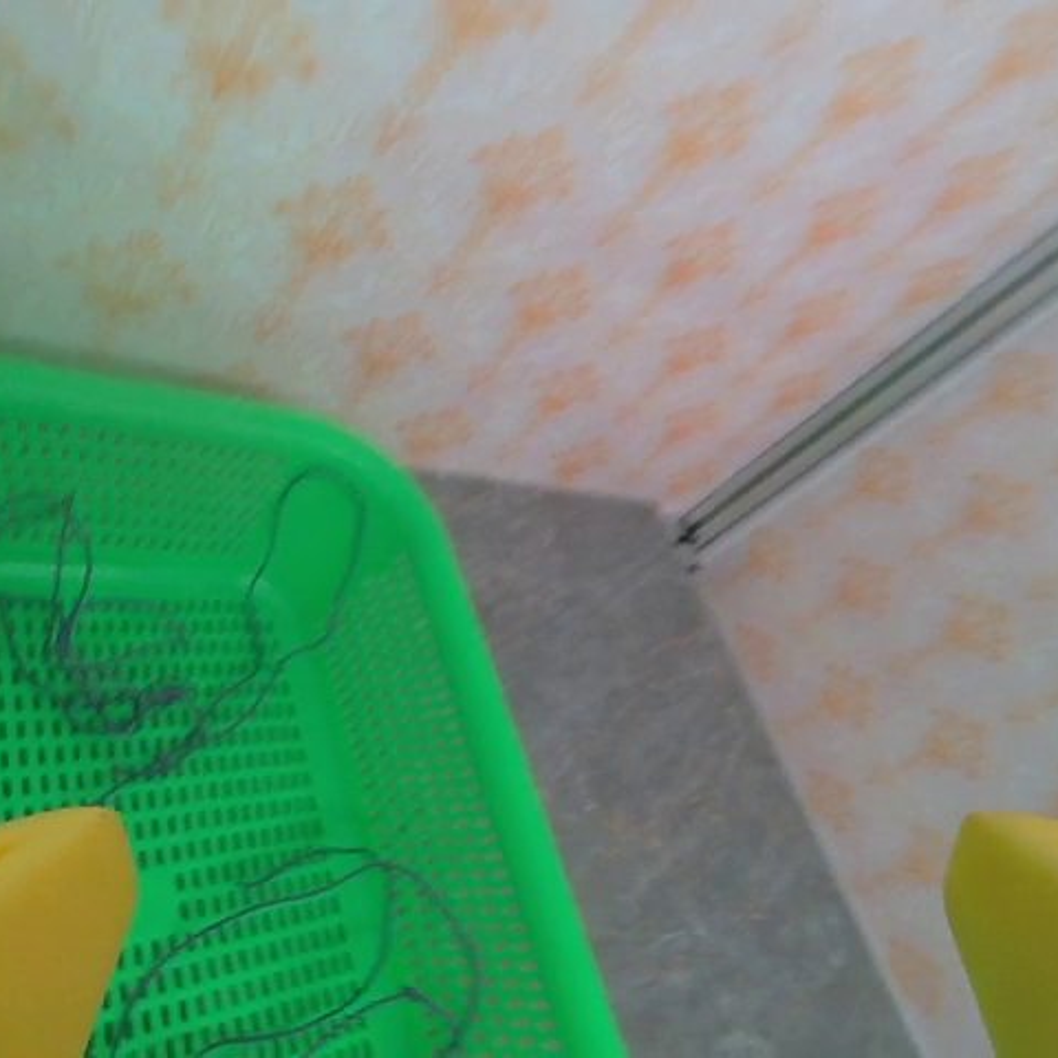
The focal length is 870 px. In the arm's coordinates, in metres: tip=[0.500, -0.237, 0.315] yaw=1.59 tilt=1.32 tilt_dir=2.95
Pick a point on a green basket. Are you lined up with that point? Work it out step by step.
Green basket: pixel (252, 530)
Spot straight below the gripper: below the image
Gap right in the image ≈ 0.022 m
Gap up in the image ≈ 0.263 m
Image right, in the arm's axes = (cos(yaw), sin(yaw)) = (cos(1.59), sin(1.59)) = (-0.019, 1.000)
Image up, in the arm's axes = (-sin(yaw), cos(yaw)) = (-1.000, -0.019)
Move = gap right × image right + gap up × image up = 0.022 × (-0.019, 1.000) + 0.263 × (-1.000, -0.019) = (-0.263, 0.017) m
New position = tip + move = (0.500, -0.237) + (-0.263, 0.017) = (0.237, -0.220) m
Distance to move = √((-0.263)² + 0.017²) = 0.264 m
Lined up (within 0.02 m)? 0.264 ≥ 0.02, so no
